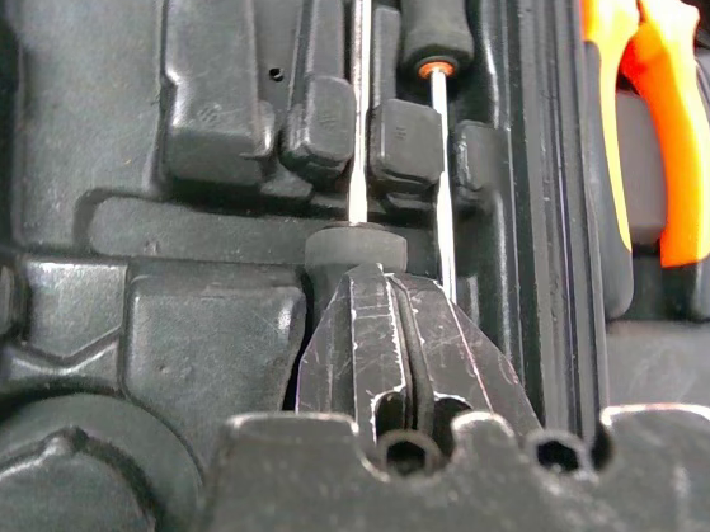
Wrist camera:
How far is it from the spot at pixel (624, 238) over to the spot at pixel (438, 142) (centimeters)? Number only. 5.7
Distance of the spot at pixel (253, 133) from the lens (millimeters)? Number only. 109
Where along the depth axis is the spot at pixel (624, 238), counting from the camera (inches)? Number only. 5.3
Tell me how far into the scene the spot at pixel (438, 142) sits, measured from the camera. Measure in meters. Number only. 0.125
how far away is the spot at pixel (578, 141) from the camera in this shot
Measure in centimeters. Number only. 13.3
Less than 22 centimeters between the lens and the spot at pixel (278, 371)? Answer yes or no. Yes
